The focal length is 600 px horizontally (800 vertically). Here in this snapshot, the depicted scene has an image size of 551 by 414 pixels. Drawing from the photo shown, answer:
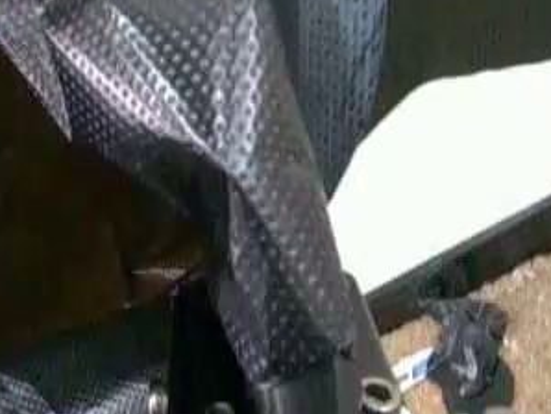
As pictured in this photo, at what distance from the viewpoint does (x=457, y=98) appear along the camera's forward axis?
0.525 m

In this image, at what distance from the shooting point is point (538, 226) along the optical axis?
608 millimetres

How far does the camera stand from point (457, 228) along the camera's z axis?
1.983 feet

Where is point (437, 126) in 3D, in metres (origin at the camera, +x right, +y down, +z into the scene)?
(0.133, -0.050, 0.537)

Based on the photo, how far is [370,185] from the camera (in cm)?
56.6

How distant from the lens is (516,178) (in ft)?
1.889

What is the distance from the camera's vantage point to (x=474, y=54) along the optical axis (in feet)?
1.516

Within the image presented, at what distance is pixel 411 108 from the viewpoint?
52.4 centimetres

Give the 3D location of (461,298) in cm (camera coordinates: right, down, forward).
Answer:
(18.1, 7.0, 62.7)

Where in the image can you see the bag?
[283, 270]

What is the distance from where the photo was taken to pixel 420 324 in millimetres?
637
